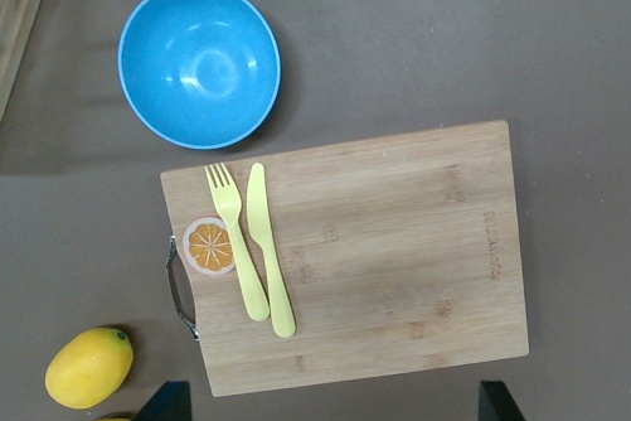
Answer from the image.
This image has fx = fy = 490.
how wide the orange seen at column 207, row 246 is, in centimeters? No need to be exact.
For the orange seen at column 207, row 246, the width is 5 cm.

Depth estimate for the orange seen at column 207, row 246, please. Use centimeters. No need to be exact.
The range from the camera to the orange seen at column 207, row 246 is 47 cm.

How far is the yellow utensil seen at column 227, row 198 from where the picture was taken, in centimeters? No need to be exact.
The photo places the yellow utensil seen at column 227, row 198 at a depth of 46 cm.

